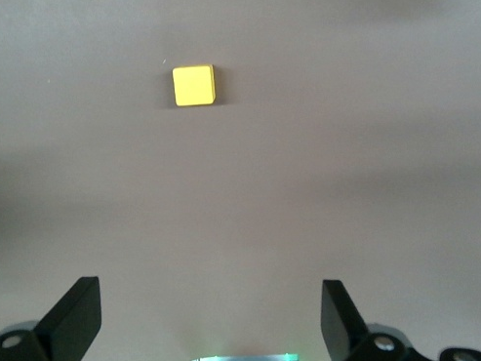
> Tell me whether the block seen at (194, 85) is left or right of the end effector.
Left
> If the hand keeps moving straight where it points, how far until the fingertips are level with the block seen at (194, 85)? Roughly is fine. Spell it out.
Three hundred fifty-one millimetres
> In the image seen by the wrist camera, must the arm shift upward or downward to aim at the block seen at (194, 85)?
Up
